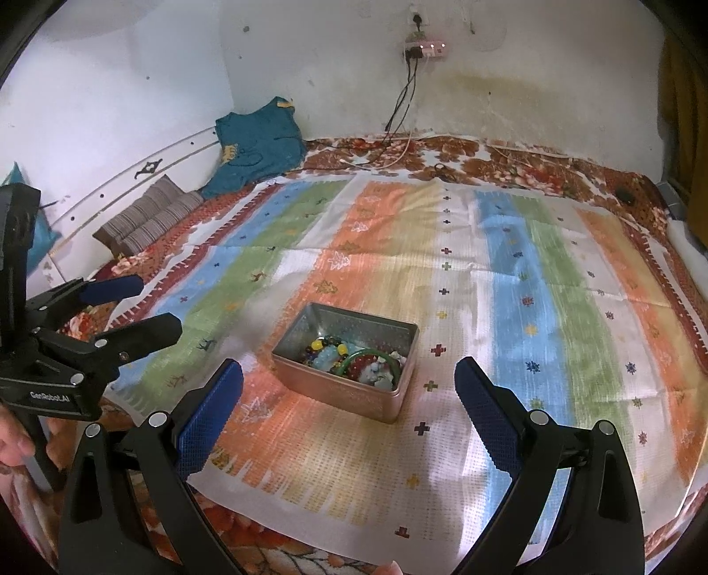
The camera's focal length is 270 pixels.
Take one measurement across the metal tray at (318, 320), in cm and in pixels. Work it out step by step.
Actual span ≈ 11.1 cm
Edge pixels: (329, 404), (358, 312)
Span in pixels = √((358 - 329)² + (404 - 312)²) = 96 px
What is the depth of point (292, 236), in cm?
58.0
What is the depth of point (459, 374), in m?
0.108
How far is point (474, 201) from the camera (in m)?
0.633
